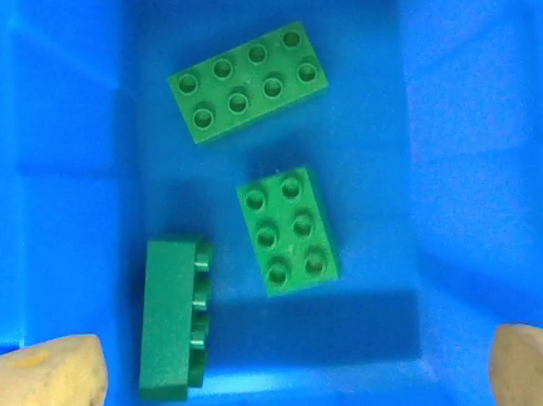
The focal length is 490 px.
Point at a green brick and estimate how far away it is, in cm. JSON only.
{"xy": [241, 85], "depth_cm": 21.1}
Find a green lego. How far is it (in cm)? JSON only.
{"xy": [177, 265], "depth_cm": 19.5}
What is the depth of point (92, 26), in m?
0.176
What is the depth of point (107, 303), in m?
0.172
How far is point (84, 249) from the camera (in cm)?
15.6
